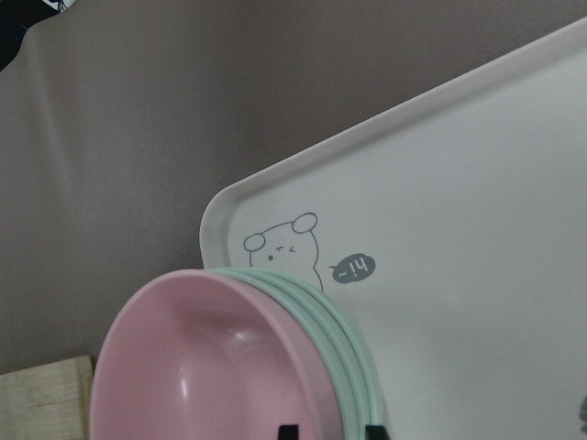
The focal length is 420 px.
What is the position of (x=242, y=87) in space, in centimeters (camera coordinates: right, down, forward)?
(-3.9, -9.9, 32.0)

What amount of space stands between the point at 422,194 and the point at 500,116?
5.8 centimetres

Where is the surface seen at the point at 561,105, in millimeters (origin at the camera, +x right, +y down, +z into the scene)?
(135, -57, 214)

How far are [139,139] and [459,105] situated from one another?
0.26 m

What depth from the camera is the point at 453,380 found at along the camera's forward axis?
225mm

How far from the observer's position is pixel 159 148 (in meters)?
0.36

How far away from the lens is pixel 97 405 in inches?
8.24

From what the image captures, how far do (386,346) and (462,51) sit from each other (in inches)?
6.87

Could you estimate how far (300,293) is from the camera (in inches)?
9.15

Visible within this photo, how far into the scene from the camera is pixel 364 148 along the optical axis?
0.26 metres

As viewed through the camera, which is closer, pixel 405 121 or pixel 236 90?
pixel 405 121

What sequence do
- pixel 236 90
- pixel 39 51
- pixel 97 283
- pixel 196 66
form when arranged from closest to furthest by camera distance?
1. pixel 236 90
2. pixel 196 66
3. pixel 97 283
4. pixel 39 51

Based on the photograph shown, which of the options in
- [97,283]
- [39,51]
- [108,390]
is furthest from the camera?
[39,51]

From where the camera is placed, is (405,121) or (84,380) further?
(84,380)

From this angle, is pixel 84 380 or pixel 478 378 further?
pixel 84 380

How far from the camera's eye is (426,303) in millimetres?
236

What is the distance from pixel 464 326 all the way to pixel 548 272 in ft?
0.16

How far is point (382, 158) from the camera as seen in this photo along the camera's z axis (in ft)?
0.84

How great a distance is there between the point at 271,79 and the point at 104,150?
18.5 cm

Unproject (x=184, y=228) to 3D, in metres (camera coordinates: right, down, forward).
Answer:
(-0.086, 0.008, 0.333)

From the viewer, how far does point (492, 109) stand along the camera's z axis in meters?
0.23

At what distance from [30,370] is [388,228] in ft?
1.16

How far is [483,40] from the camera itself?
238 mm
